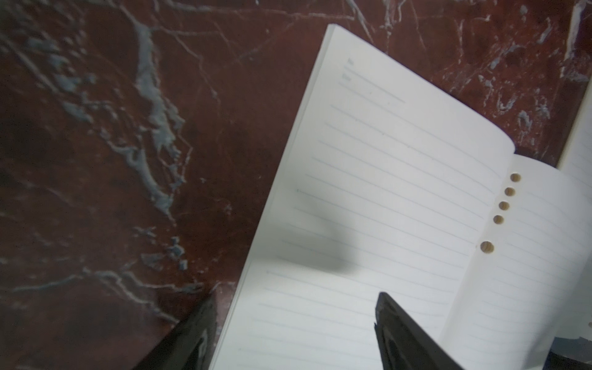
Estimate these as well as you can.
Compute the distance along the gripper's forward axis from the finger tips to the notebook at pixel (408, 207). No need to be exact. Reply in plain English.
Projected onto the approach axis, the distance from the fingertips to the notebook at pixel (408, 207) comes to 4 cm.
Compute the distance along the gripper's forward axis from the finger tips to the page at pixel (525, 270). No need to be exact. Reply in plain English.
Projected onto the approach axis, the distance from the fingertips to the page at pixel (525, 270) comes to 5 cm.
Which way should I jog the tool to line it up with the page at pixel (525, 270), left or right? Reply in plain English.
With the gripper as reference, the page at pixel (525, 270) sits to the right.
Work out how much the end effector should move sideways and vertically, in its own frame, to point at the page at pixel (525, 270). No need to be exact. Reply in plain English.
To line the gripper up with the page at pixel (525, 270) in its own frame, it should move 17 cm to the right and 4 cm down.
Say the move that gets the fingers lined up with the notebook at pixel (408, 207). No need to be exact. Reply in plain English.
The horizontal and vertical correction to target the notebook at pixel (408, 207) is 7 cm to the right and 2 cm up.
